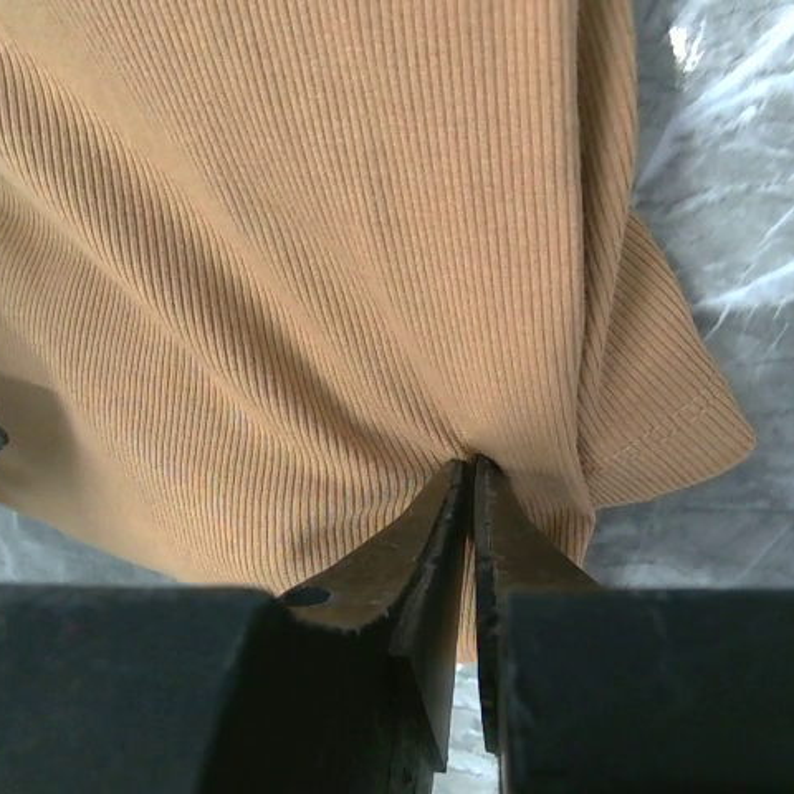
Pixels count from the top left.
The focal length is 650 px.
what sideways move puts the gripper in line with the ribbed cloth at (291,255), in cm? Tell me briefly.
Just about 3.4cm left.
Range to the ribbed cloth, in cm? Tell me briefly.
12.6cm or so.
